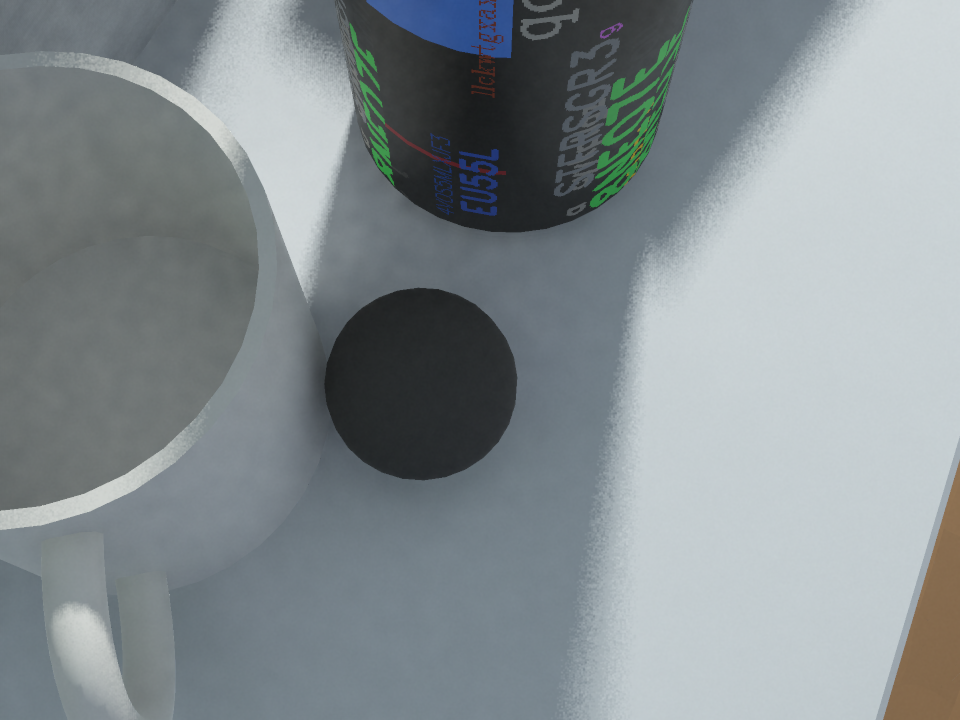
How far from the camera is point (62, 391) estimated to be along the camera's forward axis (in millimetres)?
267

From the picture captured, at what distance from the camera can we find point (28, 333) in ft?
0.890

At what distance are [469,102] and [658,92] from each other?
0.153 feet

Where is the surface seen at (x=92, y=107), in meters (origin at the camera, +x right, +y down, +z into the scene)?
(-0.072, -0.047, 0.224)

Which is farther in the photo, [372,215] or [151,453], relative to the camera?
[372,215]

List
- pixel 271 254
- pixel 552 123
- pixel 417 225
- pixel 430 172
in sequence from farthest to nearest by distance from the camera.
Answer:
1. pixel 417 225
2. pixel 430 172
3. pixel 552 123
4. pixel 271 254

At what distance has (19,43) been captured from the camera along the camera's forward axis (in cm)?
25.2

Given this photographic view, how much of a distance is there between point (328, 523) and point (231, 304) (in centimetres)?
5.5

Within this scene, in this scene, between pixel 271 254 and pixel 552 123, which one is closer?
pixel 271 254

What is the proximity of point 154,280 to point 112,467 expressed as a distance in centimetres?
4.4

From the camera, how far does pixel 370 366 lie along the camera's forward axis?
0.233 m

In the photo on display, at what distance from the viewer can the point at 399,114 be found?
0.795 feet

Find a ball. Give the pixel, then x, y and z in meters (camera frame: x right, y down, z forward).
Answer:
[421,384], at (-0.011, 0.005, 0.231)

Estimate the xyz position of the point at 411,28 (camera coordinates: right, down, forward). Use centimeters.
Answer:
(-1.2, -5.7, 20.9)

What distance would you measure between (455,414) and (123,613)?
75 millimetres

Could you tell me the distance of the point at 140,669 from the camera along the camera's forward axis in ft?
0.743

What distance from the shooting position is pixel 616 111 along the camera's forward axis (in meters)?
0.237

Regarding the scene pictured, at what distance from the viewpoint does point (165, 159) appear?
0.238 m
